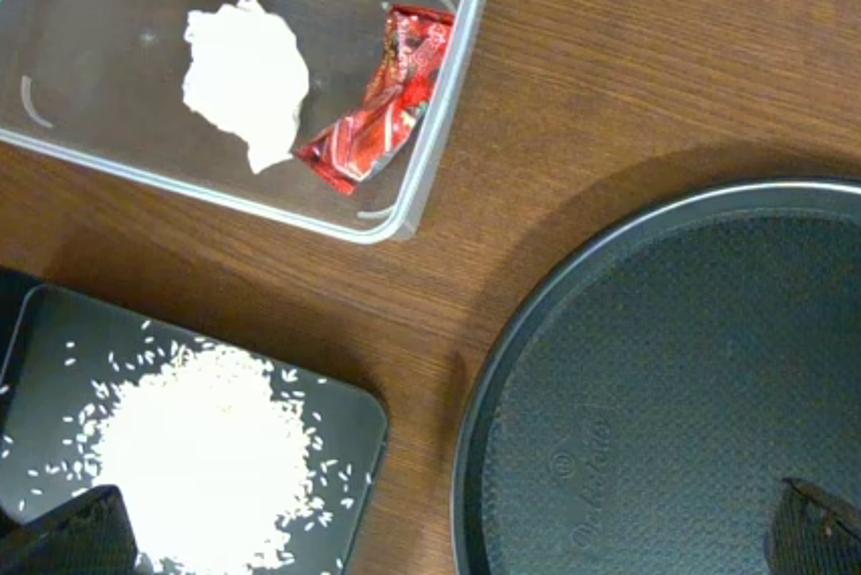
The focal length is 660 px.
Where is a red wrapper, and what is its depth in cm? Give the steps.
Location: (357, 144)
Endpoints: (328, 179), (440, 11)
Apparent span = sqrt((440 - 328)^2 + (179 - 11)^2) = 202 px
True span ≈ 11.6 cm
Distance from the camera = focal length * true span / apparent span = 660 * 11.6 / 202 = 37.9 cm
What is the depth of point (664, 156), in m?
0.385
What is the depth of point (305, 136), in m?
0.409
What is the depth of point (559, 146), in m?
0.393
